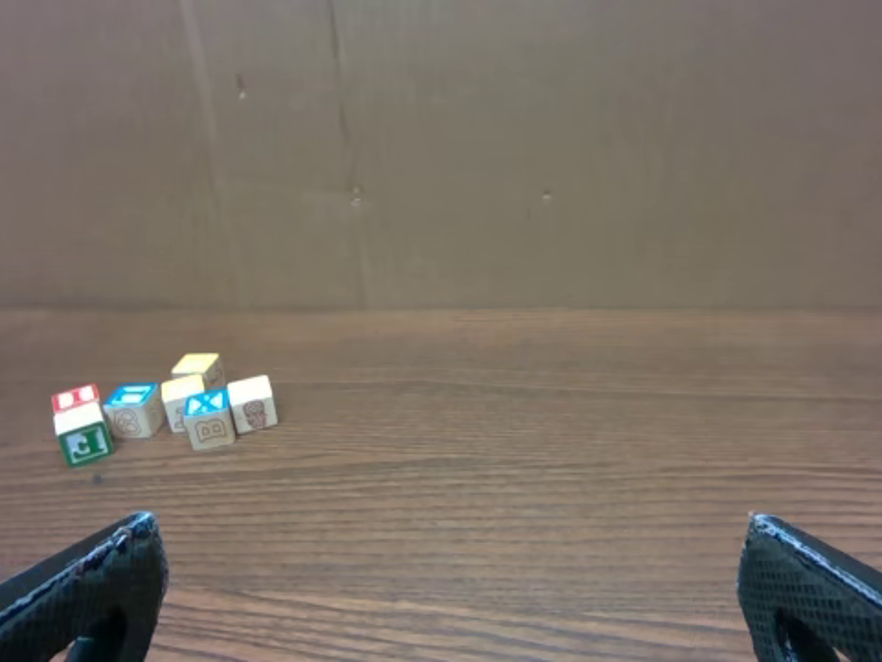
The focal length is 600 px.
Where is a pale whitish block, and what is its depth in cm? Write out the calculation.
Pixel: (252, 394)
Edges: (247, 380), (257, 429)
Apparent size = √((257 − 247)² + (429 − 380)²) = 50 px
Physical size ≈ 3.7 cm
Distance = focal length × physical size ÷ apparent size = 600 × 3.7 ÷ 50 = 44.4 cm
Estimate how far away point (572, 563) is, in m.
0.32
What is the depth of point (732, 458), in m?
0.39
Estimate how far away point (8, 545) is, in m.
0.35
